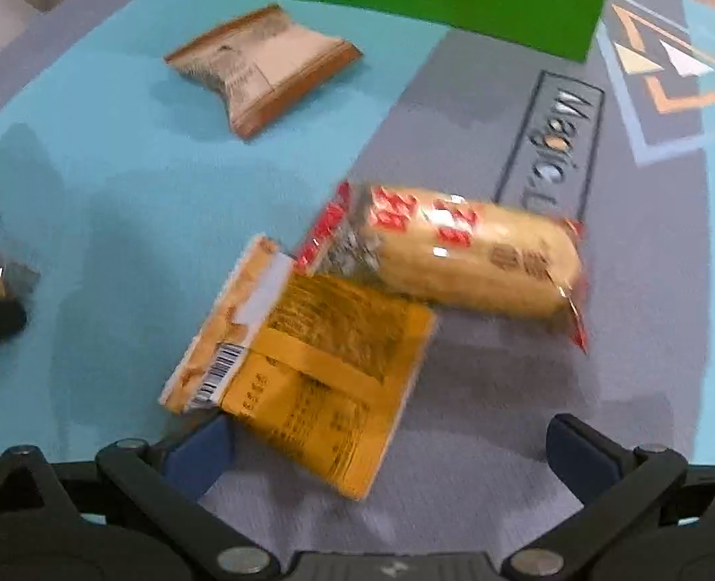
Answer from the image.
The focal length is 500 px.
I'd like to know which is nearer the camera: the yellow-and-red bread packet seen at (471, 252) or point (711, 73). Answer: the yellow-and-red bread packet seen at (471, 252)
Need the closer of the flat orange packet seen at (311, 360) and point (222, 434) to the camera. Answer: point (222, 434)
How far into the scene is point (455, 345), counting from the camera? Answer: approx. 0.164 metres
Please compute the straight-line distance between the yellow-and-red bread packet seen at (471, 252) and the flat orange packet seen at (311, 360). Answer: approx. 0.059 metres
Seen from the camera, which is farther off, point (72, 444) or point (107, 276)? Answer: point (107, 276)
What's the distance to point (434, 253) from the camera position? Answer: approx. 0.153 metres
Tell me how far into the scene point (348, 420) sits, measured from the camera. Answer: approx. 0.141 metres
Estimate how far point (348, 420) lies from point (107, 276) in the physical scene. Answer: approx. 0.114 metres
